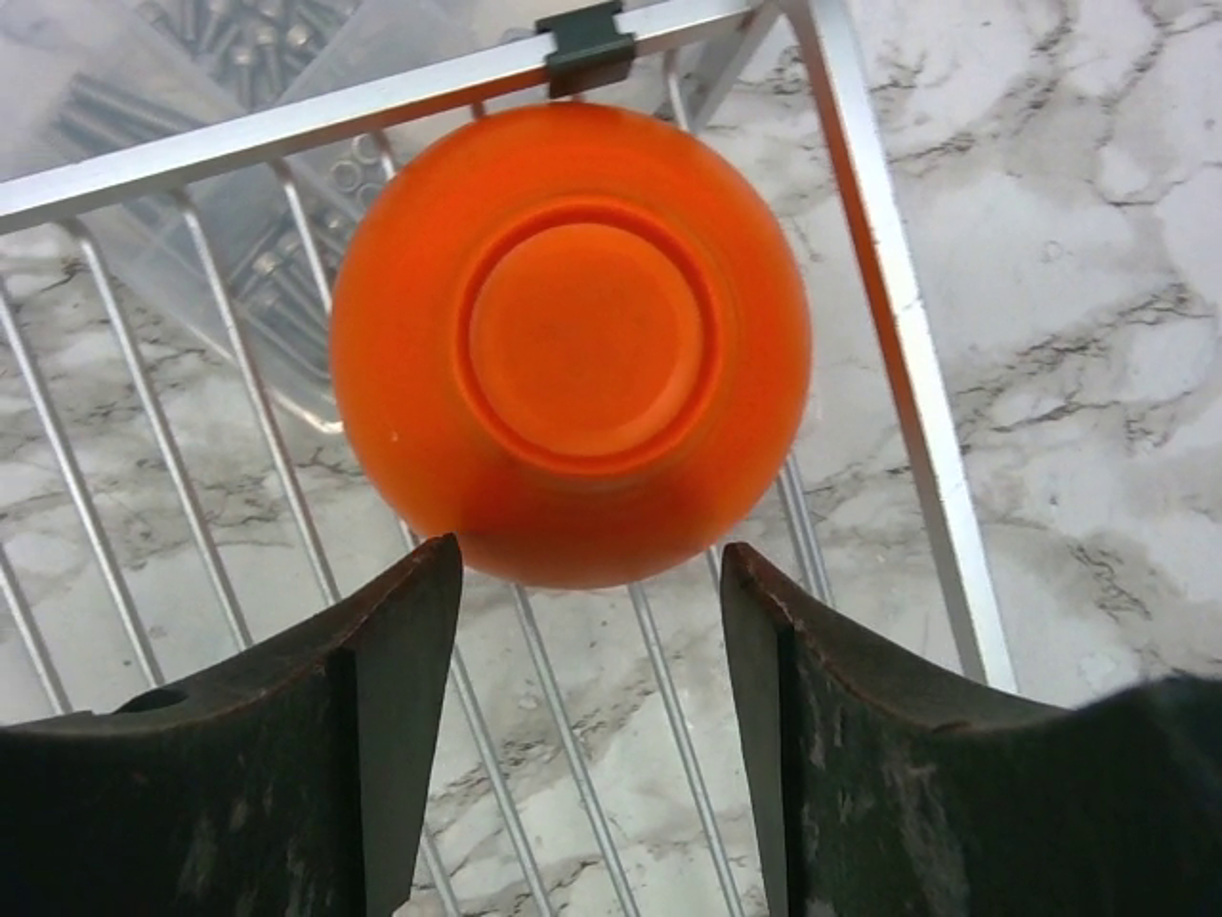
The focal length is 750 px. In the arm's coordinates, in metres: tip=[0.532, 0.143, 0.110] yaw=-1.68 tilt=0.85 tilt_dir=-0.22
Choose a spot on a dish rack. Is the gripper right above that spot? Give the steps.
Dish rack: pixel (718, 33)
Spot straight below the gripper: (587, 562)
Error right in the image ≈ 0.030 m
Error up in the image ≈ 0.109 m
Image right, in the arm's axes = (cos(yaw), sin(yaw)) = (cos(-1.68), sin(-1.68)) = (-0.109, -0.994)
Image up, in the arm's axes = (-sin(yaw), cos(yaw)) = (0.994, -0.109)
Move = error right · image right + error up · image up = 0.030 · (-0.109, -0.994) + 0.109 · (0.994, -0.109) = (0.105, -0.042) m
Target = tip + move = (0.532, 0.143) + (0.105, -0.042) = (0.637, 0.101) m
Distance to move = √(0.105² + (-0.042)²) = 0.113 m
Lined up (within 0.02 m)? 0.113 ≥ 0.02, so no
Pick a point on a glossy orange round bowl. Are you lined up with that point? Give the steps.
Glossy orange round bowl: pixel (569, 325)
Spot straight below the gripper: (587, 562)
Error right in the image ≈ -0.003 m
Error up in the image ≈ 0.043 m
Image right, in the arm's axes = (cos(yaw), sin(yaw)) = (cos(-1.68), sin(-1.68)) = (-0.109, -0.994)
Image up, in the arm's axes = (-sin(yaw), cos(yaw)) = (0.994, -0.109)
Move = error right · image right + error up · image up = -0.003 · (-0.109, -0.994) + 0.043 · (0.994, -0.109) = (0.043, -0.002) m
Target = tip + move = (0.532, 0.143) + (0.043, -0.002) = (0.575, 0.141) m
Distance to move = √(0.043² + (-0.002)²) = 0.043 m
Lined up (within 0.02 m)? 0.043 ≥ 0.02, so no
